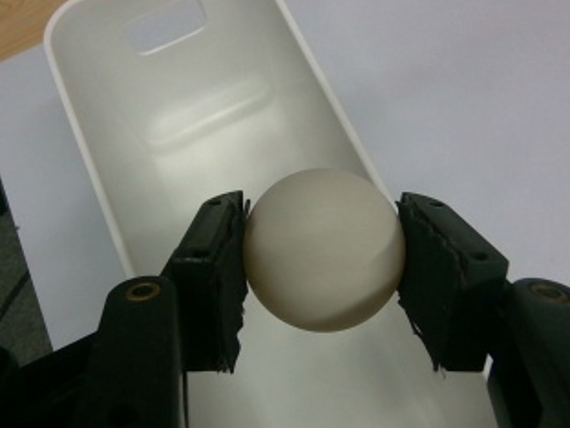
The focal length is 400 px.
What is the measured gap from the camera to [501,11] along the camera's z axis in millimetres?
258

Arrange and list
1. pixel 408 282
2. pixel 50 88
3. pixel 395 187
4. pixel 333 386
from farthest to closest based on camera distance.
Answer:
pixel 50 88 > pixel 395 187 > pixel 333 386 > pixel 408 282

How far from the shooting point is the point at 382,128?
9.63 inches

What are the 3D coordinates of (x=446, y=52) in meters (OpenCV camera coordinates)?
(0.104, -0.104, 0.254)

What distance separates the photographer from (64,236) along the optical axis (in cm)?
24.8

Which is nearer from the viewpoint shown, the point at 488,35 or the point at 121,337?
the point at 121,337

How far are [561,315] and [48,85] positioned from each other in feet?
1.046

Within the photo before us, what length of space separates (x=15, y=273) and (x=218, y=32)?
1.012 m

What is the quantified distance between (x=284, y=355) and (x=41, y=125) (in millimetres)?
223

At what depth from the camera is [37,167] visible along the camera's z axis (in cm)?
26.2

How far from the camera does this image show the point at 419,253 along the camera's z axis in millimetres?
89

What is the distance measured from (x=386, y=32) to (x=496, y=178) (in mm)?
119

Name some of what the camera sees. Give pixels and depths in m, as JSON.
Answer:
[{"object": "white bin", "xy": [172, 121], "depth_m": 0.254}, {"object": "white ball", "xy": [324, 247], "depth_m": 0.091}]

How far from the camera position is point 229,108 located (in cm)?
25.5

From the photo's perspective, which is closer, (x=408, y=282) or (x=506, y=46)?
(x=408, y=282)

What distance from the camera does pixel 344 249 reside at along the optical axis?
91 millimetres

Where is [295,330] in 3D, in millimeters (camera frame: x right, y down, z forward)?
(6, 64, 220)

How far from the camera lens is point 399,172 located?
236mm
